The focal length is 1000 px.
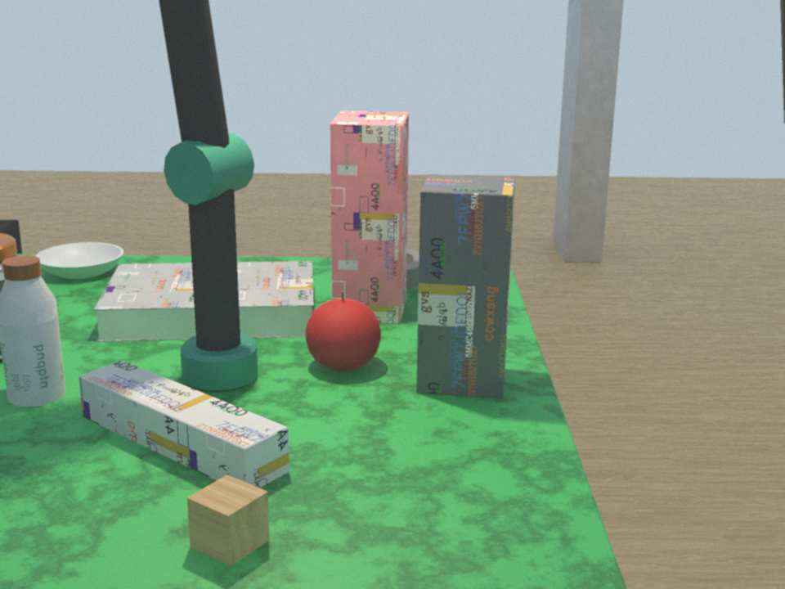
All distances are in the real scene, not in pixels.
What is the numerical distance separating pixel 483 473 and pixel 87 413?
0.334 metres

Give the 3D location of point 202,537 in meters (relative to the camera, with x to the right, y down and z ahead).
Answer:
(-0.124, 0.159, 0.655)

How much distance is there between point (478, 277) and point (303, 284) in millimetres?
274

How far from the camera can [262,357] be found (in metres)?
0.969

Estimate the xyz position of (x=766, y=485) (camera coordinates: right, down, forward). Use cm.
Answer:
(87.2, 44.5, 234.1)

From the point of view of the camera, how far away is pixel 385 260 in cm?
103.4

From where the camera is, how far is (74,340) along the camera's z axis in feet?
3.292

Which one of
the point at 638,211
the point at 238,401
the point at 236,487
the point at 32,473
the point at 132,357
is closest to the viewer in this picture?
the point at 236,487

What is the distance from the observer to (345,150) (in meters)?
1.000

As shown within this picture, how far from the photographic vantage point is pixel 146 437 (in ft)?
2.589

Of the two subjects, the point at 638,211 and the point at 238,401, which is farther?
the point at 638,211

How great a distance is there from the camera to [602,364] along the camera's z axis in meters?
3.005

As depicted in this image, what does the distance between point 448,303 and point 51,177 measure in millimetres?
4824

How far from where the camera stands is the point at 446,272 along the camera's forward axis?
854mm

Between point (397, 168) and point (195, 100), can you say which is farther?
point (397, 168)

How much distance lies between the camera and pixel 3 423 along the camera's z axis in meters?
0.831

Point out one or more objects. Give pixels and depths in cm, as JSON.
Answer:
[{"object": "bottle", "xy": [29, 335], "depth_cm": 84.1}, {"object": "box", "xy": [185, 424], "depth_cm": 75.2}]

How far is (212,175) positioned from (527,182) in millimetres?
4576
